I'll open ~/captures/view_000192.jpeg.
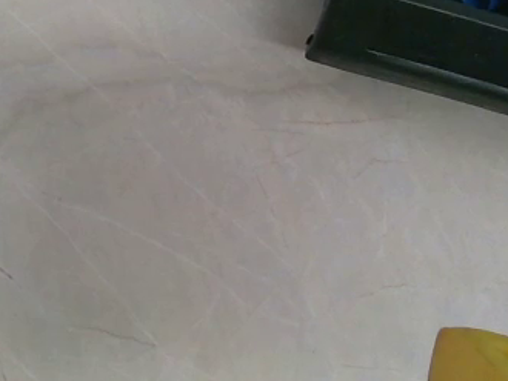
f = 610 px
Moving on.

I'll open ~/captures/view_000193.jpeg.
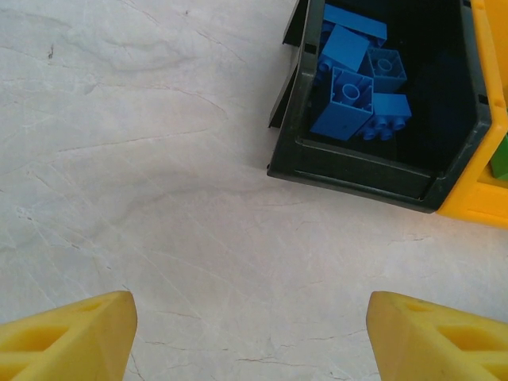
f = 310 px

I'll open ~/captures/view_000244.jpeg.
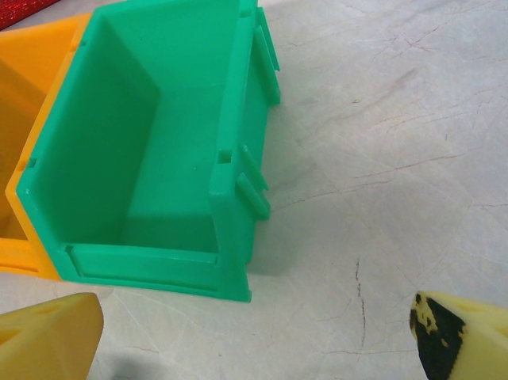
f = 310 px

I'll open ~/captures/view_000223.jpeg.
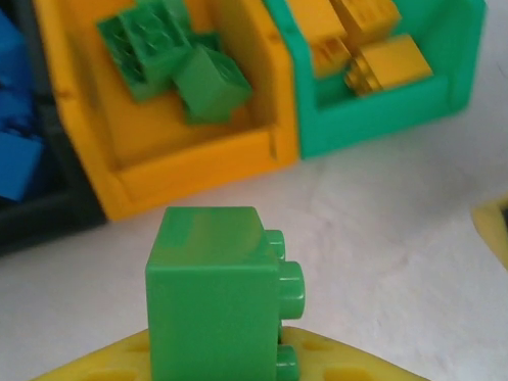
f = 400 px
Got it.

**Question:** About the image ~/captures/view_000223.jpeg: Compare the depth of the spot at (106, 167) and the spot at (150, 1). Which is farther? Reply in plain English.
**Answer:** In terms of distance to the camera, between the spot at (106, 167) and the spot at (150, 1) the larger belongs to the spot at (150, 1).

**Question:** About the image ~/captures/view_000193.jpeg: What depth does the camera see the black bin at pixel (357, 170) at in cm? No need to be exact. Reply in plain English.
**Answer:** The image puts the black bin at pixel (357, 170) at a depth of 20 centimeters.

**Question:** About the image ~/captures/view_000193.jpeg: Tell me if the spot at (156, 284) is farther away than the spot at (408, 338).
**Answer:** Yes

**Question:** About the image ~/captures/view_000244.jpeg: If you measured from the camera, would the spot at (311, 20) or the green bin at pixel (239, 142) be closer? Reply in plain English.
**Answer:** Between the green bin at pixel (239, 142) and the spot at (311, 20), the nearer to the camera turns out to be the green bin at pixel (239, 142).

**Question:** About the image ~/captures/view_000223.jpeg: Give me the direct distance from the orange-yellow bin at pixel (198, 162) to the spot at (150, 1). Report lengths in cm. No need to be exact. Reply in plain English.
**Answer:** The orange-yellow bin at pixel (198, 162) and the spot at (150, 1) sit about 12 centimeters from each other.

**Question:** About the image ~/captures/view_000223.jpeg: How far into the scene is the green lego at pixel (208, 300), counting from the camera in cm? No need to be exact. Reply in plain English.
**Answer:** The camera sees the green lego at pixel (208, 300) at a depth of 6 centimeters.

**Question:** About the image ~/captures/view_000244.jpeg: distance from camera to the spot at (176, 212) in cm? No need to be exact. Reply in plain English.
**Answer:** By my estimate, the spot at (176, 212) is 22 centimeters from the camera.

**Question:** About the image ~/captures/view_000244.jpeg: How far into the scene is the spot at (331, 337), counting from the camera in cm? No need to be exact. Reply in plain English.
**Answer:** The spot at (331, 337) appears at a camera distance of 17 centimeters.

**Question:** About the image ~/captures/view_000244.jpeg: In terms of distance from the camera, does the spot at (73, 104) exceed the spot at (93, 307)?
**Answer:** Yes

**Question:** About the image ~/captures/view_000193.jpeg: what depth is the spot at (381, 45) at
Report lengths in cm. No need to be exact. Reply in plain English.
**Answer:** Seen from the camera, the spot at (381, 45) lies at a depth of 27 centimeters.

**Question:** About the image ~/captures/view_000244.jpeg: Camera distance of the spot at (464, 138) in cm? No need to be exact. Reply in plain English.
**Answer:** The z-distance from the camera to the spot at (464, 138) is 18 centimeters.

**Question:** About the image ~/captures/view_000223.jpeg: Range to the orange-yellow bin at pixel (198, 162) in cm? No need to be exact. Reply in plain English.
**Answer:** The distance between the lens and the orange-yellow bin at pixel (198, 162) is 24 centimeters.

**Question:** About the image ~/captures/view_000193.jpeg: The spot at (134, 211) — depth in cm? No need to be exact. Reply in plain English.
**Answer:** The spot at (134, 211) sits 20 centimeters from the camera.

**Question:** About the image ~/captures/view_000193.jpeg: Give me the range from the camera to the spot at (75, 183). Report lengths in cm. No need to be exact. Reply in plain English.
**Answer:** Relative to the camera, the spot at (75, 183) sits at a depth of 20 centimeters.

